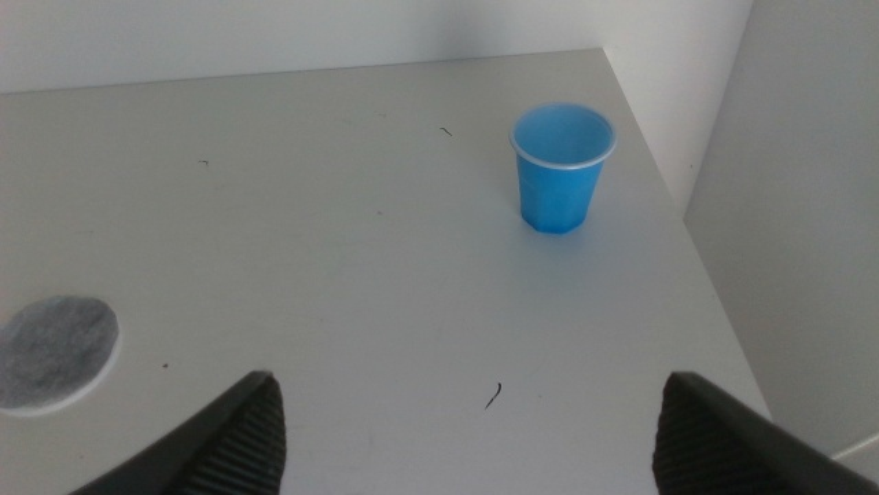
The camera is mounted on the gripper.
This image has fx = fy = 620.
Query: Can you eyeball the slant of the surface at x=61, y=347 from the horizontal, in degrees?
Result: 1
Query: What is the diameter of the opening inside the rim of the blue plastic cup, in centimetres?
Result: 6.1
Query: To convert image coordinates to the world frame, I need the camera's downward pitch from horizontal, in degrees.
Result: 48
